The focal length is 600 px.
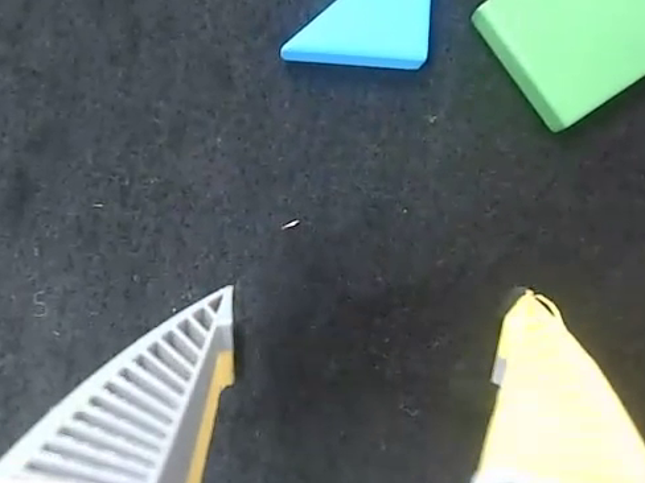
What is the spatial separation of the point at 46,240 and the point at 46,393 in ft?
0.123

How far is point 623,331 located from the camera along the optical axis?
151mm

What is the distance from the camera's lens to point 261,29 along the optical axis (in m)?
0.146

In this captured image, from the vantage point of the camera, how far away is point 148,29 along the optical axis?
14.5 cm

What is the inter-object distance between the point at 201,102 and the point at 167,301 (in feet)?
0.164

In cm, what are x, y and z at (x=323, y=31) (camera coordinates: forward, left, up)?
(13.9, 0.0, 4.9)

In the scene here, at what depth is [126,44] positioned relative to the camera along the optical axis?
0.145 m

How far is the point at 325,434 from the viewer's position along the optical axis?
5.83 inches

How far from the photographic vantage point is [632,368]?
0.151 metres

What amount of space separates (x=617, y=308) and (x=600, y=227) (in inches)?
0.77

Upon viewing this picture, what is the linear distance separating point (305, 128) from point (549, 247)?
0.213 feet

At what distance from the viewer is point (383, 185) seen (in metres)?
0.148

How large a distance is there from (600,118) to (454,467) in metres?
0.091

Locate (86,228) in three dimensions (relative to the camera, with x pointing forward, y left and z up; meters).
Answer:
(0.145, 0.058, 0.003)

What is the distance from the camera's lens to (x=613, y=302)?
15.1 cm

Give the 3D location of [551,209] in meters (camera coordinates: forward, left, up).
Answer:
(0.150, -0.055, 0.008)

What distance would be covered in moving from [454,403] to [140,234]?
0.086 metres

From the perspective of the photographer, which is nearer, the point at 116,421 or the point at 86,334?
the point at 116,421

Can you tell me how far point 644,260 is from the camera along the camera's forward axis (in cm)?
15.1

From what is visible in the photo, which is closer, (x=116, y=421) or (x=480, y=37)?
(x=116, y=421)

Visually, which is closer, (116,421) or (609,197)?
(116,421)
